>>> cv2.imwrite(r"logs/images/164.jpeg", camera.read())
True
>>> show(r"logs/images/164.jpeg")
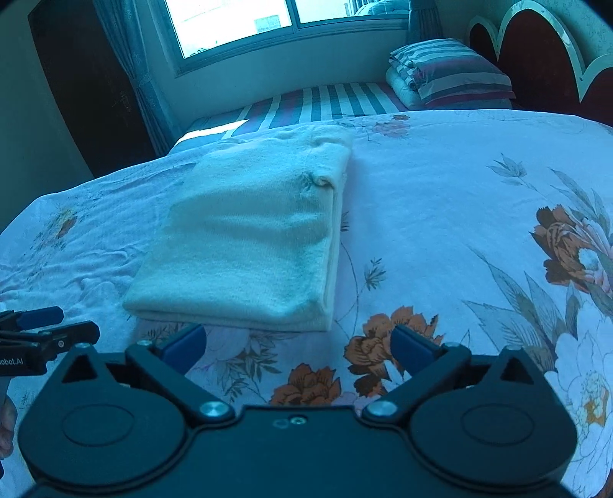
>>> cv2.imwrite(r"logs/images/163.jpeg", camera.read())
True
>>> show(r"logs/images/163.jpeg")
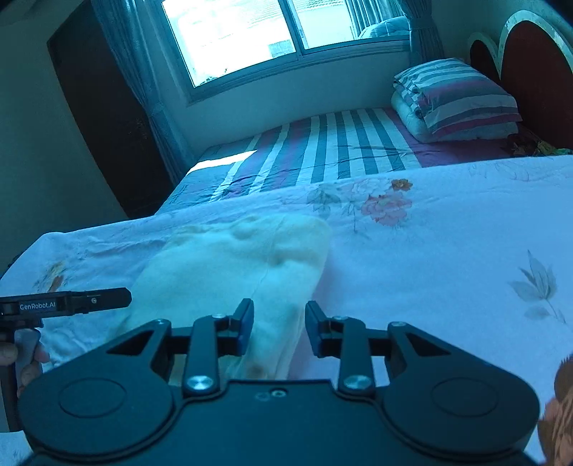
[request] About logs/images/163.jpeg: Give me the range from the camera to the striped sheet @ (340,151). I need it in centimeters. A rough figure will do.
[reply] 115 cm
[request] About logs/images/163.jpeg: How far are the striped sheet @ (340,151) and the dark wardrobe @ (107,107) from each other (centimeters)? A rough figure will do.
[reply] 203 cm
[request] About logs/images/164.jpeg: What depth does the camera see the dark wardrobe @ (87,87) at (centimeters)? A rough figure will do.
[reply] 151 cm
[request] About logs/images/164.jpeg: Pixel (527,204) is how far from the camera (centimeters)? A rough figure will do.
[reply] 23 cm
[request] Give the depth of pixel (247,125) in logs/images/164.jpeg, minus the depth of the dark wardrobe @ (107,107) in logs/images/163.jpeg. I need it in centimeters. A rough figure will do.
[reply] -32 cm
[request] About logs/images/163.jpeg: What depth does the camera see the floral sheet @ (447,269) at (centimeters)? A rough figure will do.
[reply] 20 cm
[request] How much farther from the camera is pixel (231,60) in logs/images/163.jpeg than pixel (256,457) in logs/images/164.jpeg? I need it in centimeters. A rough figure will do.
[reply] 154 cm
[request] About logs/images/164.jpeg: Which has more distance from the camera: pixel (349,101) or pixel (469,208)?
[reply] pixel (349,101)
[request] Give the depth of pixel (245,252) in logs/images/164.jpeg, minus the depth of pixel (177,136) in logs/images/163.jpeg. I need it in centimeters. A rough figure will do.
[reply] -156 cm
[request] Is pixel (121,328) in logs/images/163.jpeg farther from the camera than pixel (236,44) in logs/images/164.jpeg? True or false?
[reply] false
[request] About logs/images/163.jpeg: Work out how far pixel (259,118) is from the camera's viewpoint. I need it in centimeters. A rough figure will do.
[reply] 174 cm
